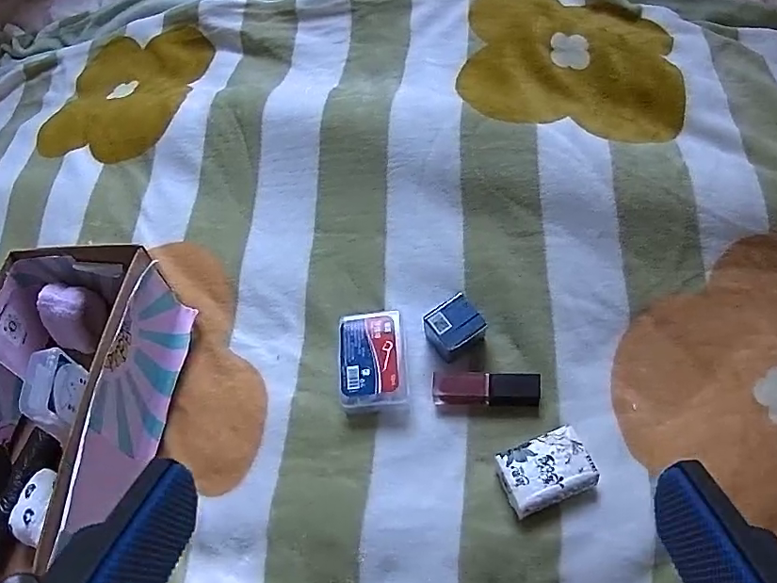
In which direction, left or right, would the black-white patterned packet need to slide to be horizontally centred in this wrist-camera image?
left
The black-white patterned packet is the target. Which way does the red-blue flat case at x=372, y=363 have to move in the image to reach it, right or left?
right
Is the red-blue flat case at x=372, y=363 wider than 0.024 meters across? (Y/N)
Y
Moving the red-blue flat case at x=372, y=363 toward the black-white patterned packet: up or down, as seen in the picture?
down
